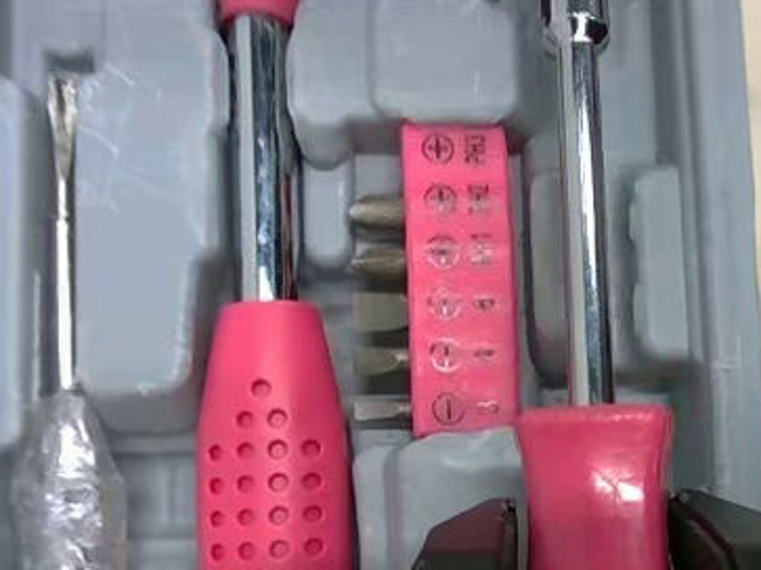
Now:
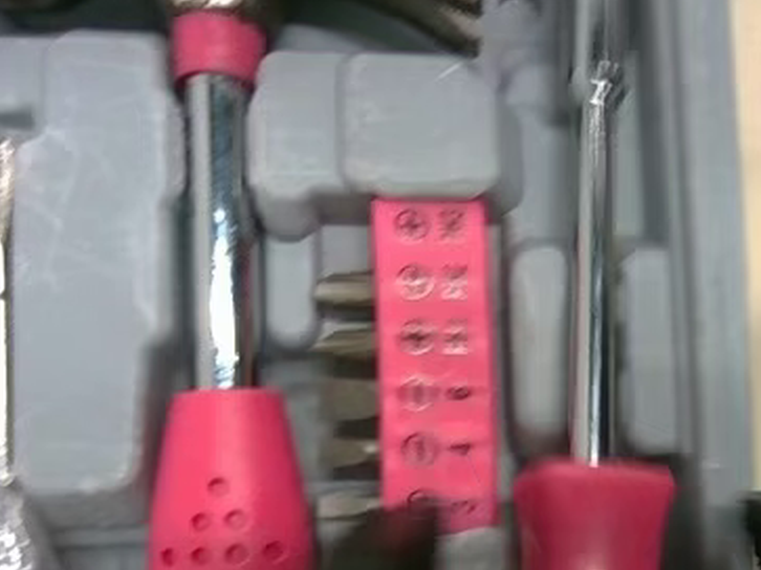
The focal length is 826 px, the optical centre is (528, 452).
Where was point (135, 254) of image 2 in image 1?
[185, 178]
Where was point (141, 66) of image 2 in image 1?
[190, 11]
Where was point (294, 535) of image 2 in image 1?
[331, 435]
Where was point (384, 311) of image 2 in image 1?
[413, 228]
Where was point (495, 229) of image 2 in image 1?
[517, 154]
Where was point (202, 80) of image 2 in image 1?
[245, 21]
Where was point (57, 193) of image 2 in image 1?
[116, 124]
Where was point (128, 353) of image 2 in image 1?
[180, 266]
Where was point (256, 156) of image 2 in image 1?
[295, 87]
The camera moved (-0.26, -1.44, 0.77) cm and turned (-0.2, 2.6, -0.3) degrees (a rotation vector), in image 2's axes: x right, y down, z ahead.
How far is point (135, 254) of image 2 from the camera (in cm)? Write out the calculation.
Same point in image 1: (185, 178)
Lens distortion: small
With the camera's turn undone = (185, 178) rotated by (0.2, -2.6, 0.3) degrees = (141, 167)
Shift in y = 167 − 254 = -87 px
Pixels from centre = 167 − 452 = -285 px
Depth = (focal length × move down − pixels from centre × move ahead) ÷ shift = (826 × (-1.44) − (-285) × 0.77) ÷ (-87) = (-1189.44 − (-219.45)) ÷ (-87) = -969.99 ÷ (-87) = 11.1 cm
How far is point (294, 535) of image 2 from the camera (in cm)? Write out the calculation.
Same point in image 1: (331, 435)
Lens distortion: small
With the camera's turn undone = (331, 435) rotated by (0.2, -2.6, 0.3) degrees = (291, 431)
Shift in y = 431 − 535 = -104 px
Pixels from centre = 431 − 452 = -21 px
Depth = (focal length × move down − pixels from centre × move ahead) ÷ shift = (826 × (-1.44) − (-21) × 0.77) ÷ (-104) = (-1189.44 − (-16.17)) ÷ (-104) = -1173.27 ÷ (-104) = 11.3 cm
